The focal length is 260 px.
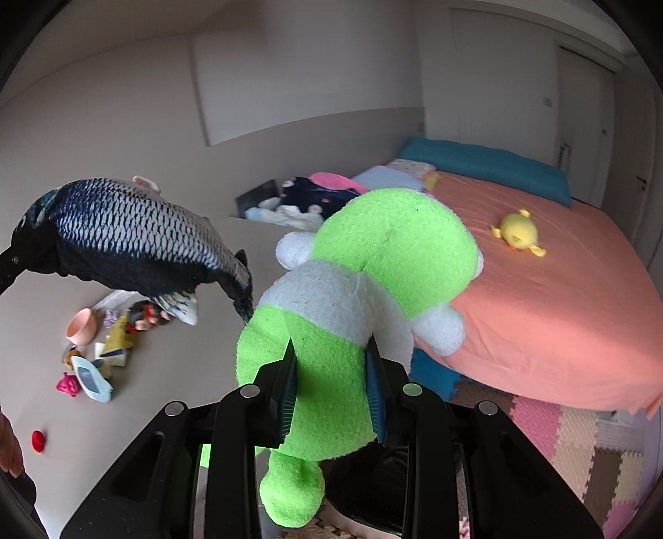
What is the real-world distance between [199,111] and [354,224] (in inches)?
25.92

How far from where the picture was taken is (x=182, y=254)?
13.5 cm

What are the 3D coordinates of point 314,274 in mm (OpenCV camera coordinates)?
(-8, -2, 114)

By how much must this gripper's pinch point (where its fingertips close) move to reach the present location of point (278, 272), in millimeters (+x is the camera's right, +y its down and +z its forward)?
(-97, -50, 322)

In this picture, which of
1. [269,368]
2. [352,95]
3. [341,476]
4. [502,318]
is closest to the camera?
[269,368]

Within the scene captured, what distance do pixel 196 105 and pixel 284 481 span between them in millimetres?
750

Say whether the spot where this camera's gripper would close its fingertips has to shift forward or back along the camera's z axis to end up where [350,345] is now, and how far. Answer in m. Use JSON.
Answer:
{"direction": "back", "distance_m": 0.031}

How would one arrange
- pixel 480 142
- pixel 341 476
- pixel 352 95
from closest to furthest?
pixel 341 476, pixel 352 95, pixel 480 142

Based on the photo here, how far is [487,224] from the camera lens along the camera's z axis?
3.425 ft

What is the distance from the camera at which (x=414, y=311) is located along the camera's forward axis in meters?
0.127

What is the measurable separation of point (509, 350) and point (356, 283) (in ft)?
2.965

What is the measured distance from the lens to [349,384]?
9.4cm

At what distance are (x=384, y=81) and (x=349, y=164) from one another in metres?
0.809

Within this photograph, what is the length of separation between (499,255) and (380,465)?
907 mm

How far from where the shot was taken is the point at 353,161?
1224 millimetres

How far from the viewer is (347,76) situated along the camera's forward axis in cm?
97.3

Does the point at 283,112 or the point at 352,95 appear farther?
the point at 352,95

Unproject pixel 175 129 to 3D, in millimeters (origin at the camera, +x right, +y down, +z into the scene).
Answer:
(-388, -372, 461)

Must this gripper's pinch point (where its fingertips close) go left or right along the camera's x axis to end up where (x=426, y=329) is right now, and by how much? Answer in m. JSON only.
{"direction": "right", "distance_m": 0.051}

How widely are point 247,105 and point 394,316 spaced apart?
2.598ft

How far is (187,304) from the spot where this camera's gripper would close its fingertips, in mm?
97

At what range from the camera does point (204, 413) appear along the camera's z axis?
6.9cm

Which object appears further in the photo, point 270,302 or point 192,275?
point 192,275

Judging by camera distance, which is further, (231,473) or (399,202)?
(399,202)

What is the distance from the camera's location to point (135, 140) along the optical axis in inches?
15.18

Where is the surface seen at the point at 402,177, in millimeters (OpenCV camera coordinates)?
(333, -482, 1101)

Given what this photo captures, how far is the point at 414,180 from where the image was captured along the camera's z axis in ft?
3.682
